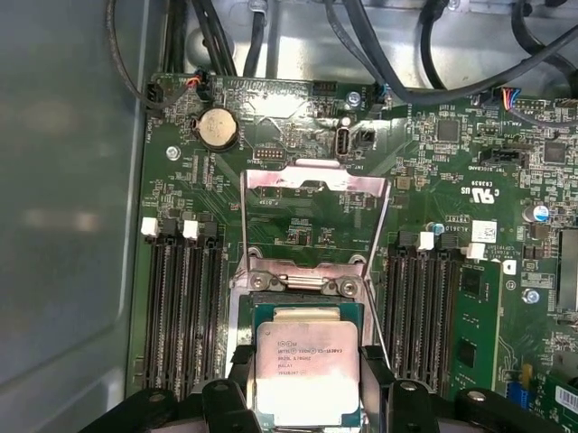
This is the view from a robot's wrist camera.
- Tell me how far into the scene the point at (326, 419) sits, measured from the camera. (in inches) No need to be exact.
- 6 inches
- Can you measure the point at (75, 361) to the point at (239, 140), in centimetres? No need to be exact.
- 13 centimetres
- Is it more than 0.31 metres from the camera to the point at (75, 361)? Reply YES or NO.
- NO
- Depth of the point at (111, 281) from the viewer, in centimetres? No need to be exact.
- 17 centimetres
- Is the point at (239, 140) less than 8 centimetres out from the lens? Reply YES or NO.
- NO
